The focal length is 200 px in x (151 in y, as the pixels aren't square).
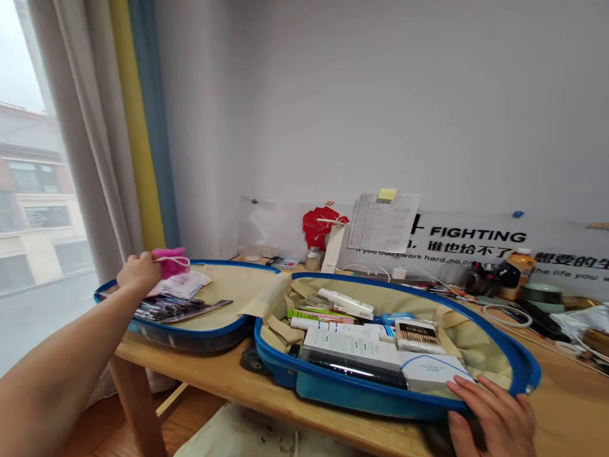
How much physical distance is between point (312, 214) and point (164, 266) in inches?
22.56

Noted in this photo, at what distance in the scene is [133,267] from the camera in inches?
15.97

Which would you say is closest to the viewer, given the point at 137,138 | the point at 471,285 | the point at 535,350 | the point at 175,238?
the point at 535,350

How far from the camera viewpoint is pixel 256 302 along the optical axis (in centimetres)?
39.1

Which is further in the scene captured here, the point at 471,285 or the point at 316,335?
the point at 471,285

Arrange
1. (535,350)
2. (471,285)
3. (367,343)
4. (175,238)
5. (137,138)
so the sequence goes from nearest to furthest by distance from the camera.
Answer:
(367,343)
(535,350)
(137,138)
(471,285)
(175,238)

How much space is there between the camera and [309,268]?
2.792 feet

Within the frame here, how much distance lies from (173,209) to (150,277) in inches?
21.60

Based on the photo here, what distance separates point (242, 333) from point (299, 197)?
1162 mm

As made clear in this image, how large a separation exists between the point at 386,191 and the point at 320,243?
0.370 m

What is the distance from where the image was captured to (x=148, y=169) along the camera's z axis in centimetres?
66.3

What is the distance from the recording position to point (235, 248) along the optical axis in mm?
1010

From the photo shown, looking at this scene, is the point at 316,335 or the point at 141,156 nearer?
the point at 316,335

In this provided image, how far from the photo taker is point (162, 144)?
2.323ft

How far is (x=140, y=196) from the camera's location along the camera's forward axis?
0.667 metres

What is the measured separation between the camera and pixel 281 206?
1.152 meters

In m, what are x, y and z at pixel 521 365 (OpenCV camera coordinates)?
(0.320, 0.269, 0.296)

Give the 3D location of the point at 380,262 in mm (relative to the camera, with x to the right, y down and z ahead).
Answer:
(317, 190, 837)

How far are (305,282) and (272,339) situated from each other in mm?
232

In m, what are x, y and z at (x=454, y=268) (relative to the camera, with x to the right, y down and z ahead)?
(0.567, 0.201, 0.762)

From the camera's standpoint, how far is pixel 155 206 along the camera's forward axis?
0.718 m

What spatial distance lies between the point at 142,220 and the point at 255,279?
49.7 cm

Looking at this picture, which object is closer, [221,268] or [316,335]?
[316,335]
